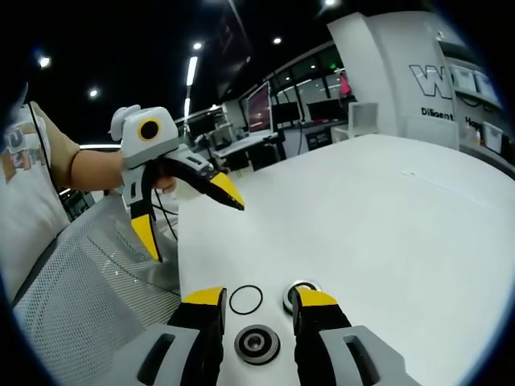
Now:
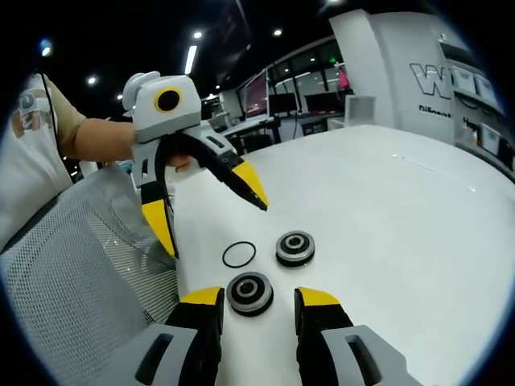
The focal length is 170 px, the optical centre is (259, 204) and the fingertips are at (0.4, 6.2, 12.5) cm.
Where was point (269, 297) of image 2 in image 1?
[276, 348]
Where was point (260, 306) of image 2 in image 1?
[268, 358]
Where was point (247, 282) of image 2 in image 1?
[254, 336]
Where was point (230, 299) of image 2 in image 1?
[238, 350]
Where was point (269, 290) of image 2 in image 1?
[276, 341]
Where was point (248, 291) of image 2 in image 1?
[255, 346]
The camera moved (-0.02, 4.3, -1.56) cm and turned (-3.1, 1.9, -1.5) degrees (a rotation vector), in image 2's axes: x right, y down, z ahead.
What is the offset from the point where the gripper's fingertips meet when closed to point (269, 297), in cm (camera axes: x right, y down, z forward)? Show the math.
In image 1: (276, 348)
Lens distortion: too large to triangulate
Depth ≈ 13.4 cm
Right of the camera ≈ 0.8 cm
Down from the camera ≈ 8.2 cm
From the fingertips = (right, down, depth) - fingertips = (0.8, 8.2, 13.4) - (0.4, 6.2, 12.5) = (0.4, 2.0, 0.9) cm
Between the fingers? no
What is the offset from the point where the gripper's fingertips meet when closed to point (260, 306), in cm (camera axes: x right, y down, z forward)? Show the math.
In image 1: (268, 358)
Lens distortion: too large to triangulate
Depth ≈ 12.6 cm
Right of the camera ≈ 0.1 cm
Down from the camera ≈ 8.7 cm
From the fingertips = (right, down, depth) - fingertips = (0.1, 8.7, 12.6) - (0.4, 6.2, 12.5) = (-0.3, 2.5, 0.1) cm
Between the fingers? no
